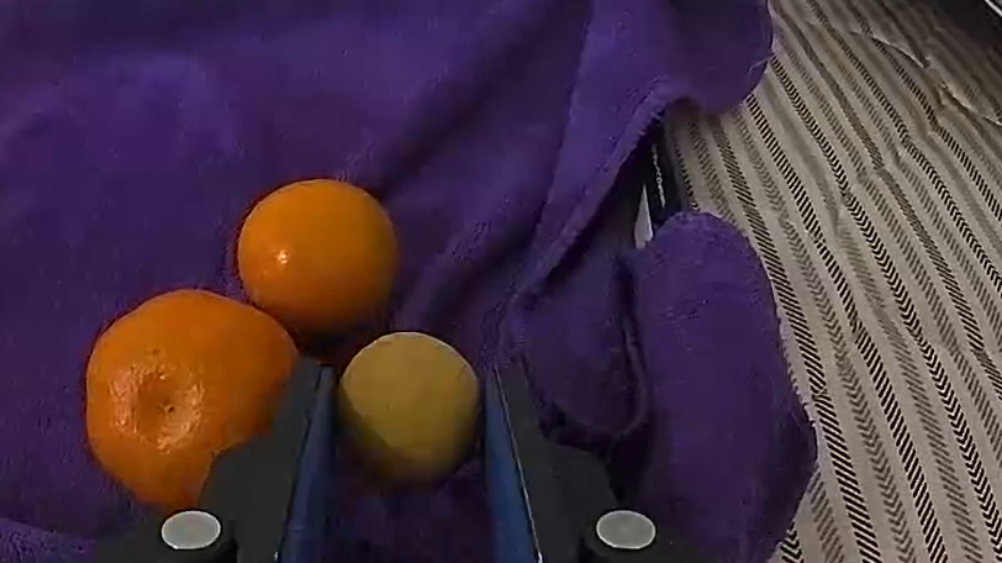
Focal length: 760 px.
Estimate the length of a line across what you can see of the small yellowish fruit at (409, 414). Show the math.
Physical size ≈ 2.4 cm
Edge pixels: (409, 332), (409, 482)
Size in pixels = 482 − 332 = 150 px
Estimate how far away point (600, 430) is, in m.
0.13
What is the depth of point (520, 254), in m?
0.17
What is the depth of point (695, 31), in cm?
21.5
